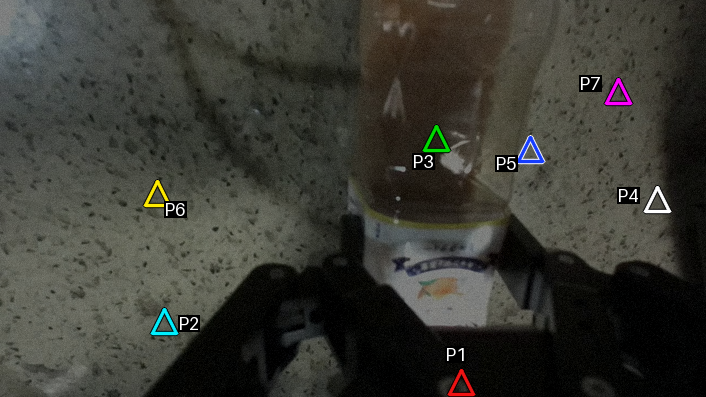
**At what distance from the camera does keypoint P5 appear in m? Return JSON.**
{"result_m": 0.203}

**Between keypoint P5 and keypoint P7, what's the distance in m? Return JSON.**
{"result_m": 0.052}

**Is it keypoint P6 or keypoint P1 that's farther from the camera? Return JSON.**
{"result": "keypoint P6"}

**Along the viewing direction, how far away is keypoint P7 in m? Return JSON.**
{"result_m": 0.202}

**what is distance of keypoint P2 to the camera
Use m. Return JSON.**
{"result_m": 0.196}

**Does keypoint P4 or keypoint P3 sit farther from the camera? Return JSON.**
{"result": "keypoint P4"}

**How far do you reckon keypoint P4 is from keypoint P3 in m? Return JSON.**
{"result_m": 0.167}

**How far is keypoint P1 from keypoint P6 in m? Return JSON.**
{"result_m": 0.151}

